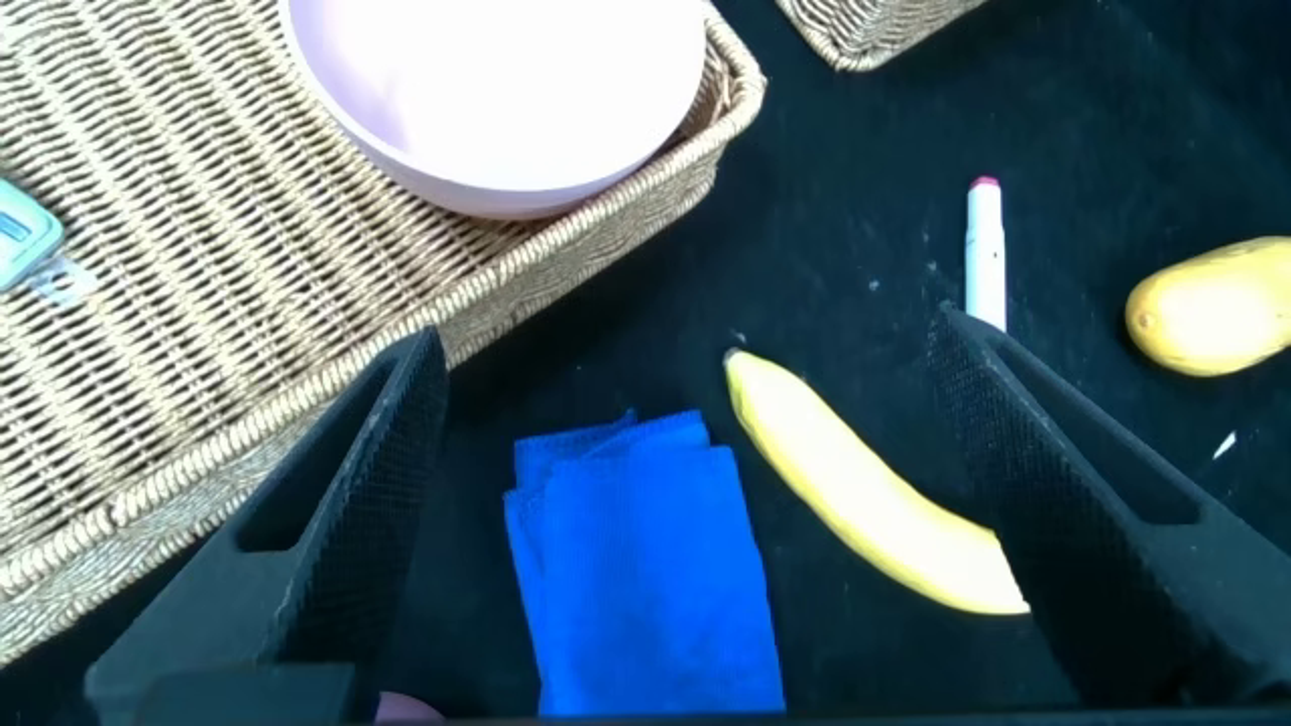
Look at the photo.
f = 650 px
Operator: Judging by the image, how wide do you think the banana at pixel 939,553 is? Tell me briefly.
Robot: Something like 3 cm.
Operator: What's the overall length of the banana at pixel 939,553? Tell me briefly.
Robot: It's about 15 cm long.
